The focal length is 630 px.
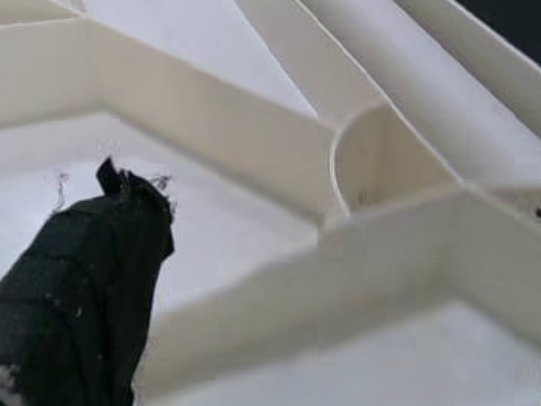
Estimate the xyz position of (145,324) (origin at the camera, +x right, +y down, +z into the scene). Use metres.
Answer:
(-0.018, 0.018, 0.099)

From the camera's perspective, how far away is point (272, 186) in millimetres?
220

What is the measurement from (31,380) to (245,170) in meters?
0.165

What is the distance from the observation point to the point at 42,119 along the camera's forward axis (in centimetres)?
25.1

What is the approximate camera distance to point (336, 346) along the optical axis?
17.9 cm

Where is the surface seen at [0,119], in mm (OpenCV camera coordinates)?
(-102, -32, 247)

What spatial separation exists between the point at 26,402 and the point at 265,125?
0.157m

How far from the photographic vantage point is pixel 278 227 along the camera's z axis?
0.212 metres

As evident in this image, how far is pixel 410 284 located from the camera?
187 mm

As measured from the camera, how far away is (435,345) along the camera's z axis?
0.178 metres

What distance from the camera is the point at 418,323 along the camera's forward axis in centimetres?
18.2

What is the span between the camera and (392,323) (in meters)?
0.182

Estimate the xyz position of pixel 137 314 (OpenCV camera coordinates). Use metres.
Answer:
(-0.018, 0.015, 0.093)

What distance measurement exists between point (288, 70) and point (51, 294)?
0.222m

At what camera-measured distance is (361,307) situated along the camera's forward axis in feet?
0.604
